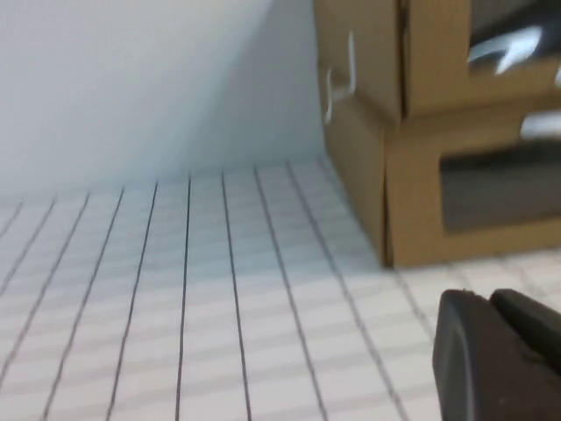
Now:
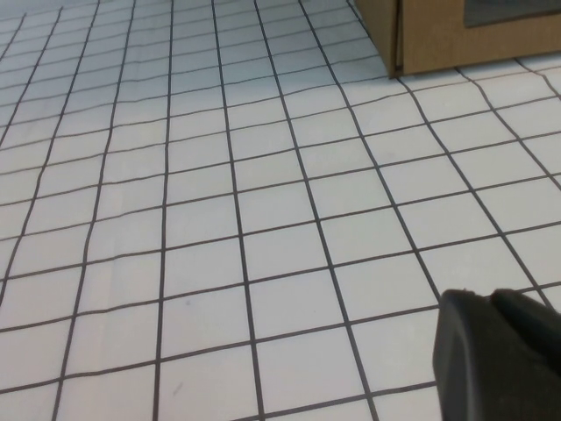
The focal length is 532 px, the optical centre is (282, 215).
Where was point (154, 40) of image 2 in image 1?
[172, 229]
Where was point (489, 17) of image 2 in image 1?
[467, 225]
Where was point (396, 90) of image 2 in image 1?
[390, 285]
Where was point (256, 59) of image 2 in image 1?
[264, 250]
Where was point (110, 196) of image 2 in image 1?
[126, 389]
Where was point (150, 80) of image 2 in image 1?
[167, 269]
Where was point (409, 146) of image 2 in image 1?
[405, 343]
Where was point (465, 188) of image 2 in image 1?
hidden
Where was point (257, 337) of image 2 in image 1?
out of view
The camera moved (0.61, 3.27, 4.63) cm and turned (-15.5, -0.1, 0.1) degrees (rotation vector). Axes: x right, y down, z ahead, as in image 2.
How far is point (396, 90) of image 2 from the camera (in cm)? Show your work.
Same point in image 1: (390, 285)
Lens distortion: small
Corrected for the turn = (390, 285) rotated by (15.5, 0.1, -0.1) degrees = (391, 140)
Shift in y = 140 − 90 = 50 px
Pixels from centre = 140 − 215 = -75 px
Depth = (focal length × move down − pixels from centre × move ahead) / shift = (532 × 3.27 − (-75) × 4.63) / 50 = (1739.64 − (-347.25)) / 50 = 2086.89 / 50 = 41.7 cm
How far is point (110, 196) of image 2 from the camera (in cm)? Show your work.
Same point in image 1: (126, 389)
Lens distortion: small
Corrected for the turn = (126, 389) rotated by (15.5, 0.1, -0.1) degrees = (135, 239)
Shift in y = 239 − 196 = 43 px
Pixels from centre = 239 − 215 = 24 px
Depth = (focal length × move down − pixels from centre × move ahead) / shift = (532 × 3.27 − 24 × 4.63) / 43 = (1739.64 − 111.12) / 43 = 1628.52 / 43 = 37.9 cm
